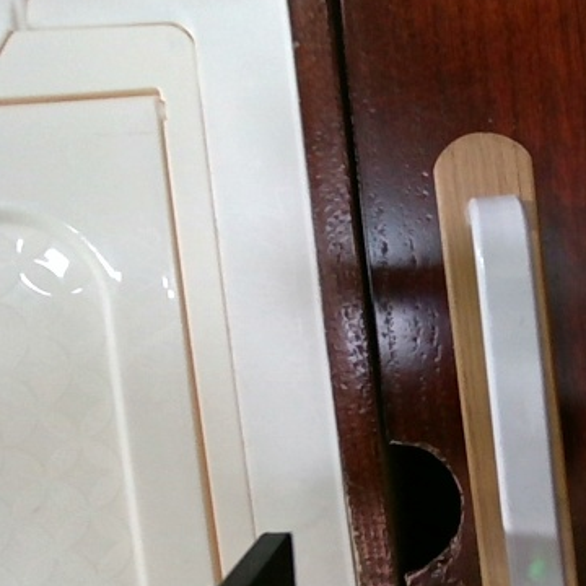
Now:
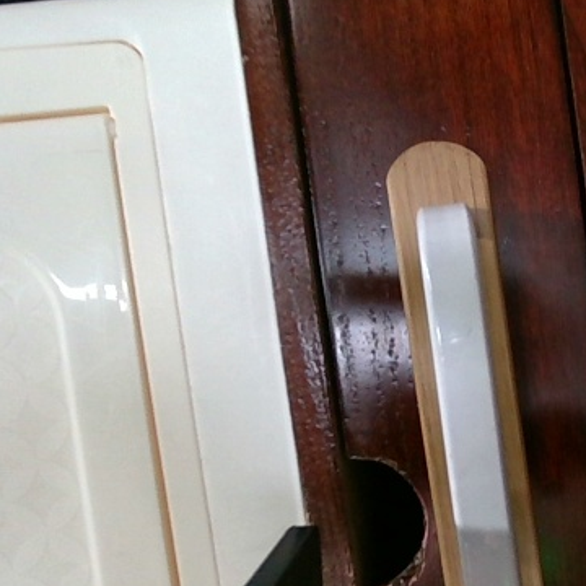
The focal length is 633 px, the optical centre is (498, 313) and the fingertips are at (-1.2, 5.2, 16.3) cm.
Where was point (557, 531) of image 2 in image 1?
out of view
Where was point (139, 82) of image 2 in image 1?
[189, 65]
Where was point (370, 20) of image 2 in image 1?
[420, 10]
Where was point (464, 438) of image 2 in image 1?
[513, 433]
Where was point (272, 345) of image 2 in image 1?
[316, 331]
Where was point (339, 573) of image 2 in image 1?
[376, 555]
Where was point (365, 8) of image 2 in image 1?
out of view
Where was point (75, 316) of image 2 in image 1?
[121, 297]
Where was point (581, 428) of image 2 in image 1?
out of view
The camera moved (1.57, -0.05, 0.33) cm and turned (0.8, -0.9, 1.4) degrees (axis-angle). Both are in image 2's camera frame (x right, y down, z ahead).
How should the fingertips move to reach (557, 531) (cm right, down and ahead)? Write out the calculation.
Match in image 1: out of view, so can't triangulate
Estimated depth ≈ 19.3 cm
Right of the camera = (x - centre x) · depth / focal length = (557 - 498) · 19.3 / 633 = 1.8 cm
Down from the camera = (y - centre y) · depth / focal length = (531 - 313) · 19.3 / 633 = 6.6 cm
Offset = (right, down, depth) - fingertips = (1.8, 6.6, 19.3) - (-1.2, 5.2, 16.3) = (3.0, 1.4, 3.0) cm
Would closing now pinch that exact spot? no
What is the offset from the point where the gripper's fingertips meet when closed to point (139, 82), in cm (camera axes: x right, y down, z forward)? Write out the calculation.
Match in image 1: (189, 65)
Lens distortion: small
With the camera's turn undone = (189, 65) rotated by (-0.8, 0.9, -1.4) degrees = (197, 84)
Disparity in x = 197 - 139 = 58 px
Pixels from centre = 197 - 498 = -301 px
Depth = (focal length · move right - pixels from centre · move ahead) / disparity = (633 · 1.57 - (-301) · 0.33) / 58 = (993.81 - (-99.33)) / 58 = 1093.14 / 58 = 18.8 cm
Right of the camera = (x - centre x) · depth / focal length = (139 - 498) · 18.8 / 633 = -10.7 cm
Down from the camera = (y - centre y) · depth / focal length = (82 - 313) · 18.8 / 633 = -6.9 cm
Offset = (right, down, depth) - fingertips = (-10.7, -6.9, 18.8) - (-1.2, 5.2, 16.3) = (-9.5, -12.1, 2.5) cm
Would closing now pinch that exact spot? no
